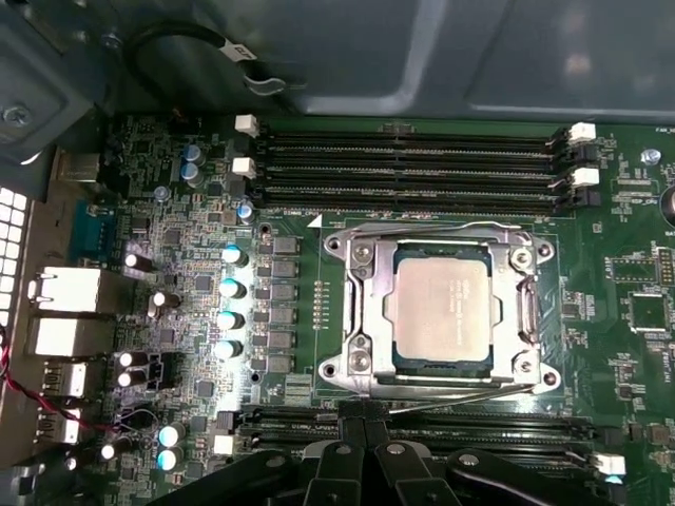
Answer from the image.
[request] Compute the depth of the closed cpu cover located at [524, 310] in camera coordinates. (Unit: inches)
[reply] 7 inches.
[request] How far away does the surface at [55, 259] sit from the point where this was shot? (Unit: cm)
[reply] 17 centimeters.
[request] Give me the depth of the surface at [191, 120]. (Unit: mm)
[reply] 202 millimeters.
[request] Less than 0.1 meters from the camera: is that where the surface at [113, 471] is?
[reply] No.
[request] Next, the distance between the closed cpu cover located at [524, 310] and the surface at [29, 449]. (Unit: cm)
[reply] 21 centimeters.
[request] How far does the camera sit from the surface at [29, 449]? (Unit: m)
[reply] 0.16 meters.
